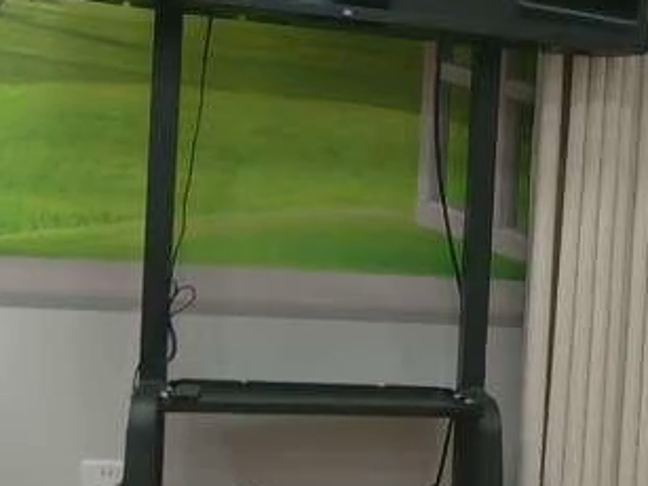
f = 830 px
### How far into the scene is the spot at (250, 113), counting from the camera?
Roughly 1.486 meters

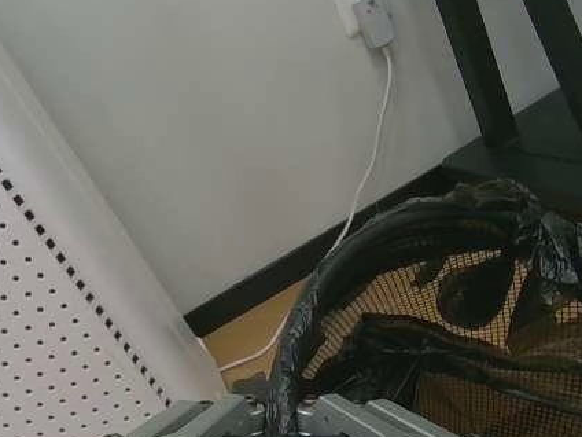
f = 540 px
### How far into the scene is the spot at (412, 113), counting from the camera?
Roughly 1.043 meters

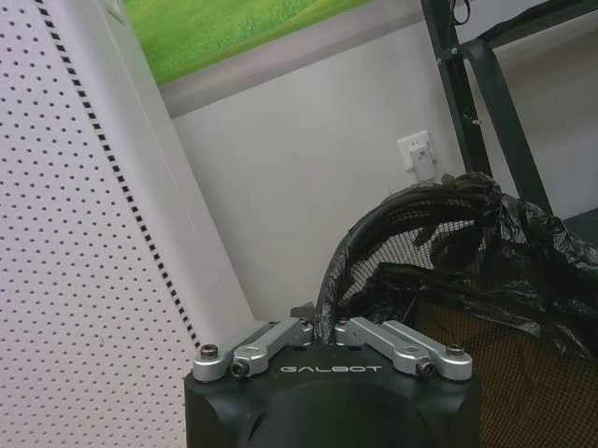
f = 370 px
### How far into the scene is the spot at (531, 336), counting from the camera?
Roughly 0.259 meters

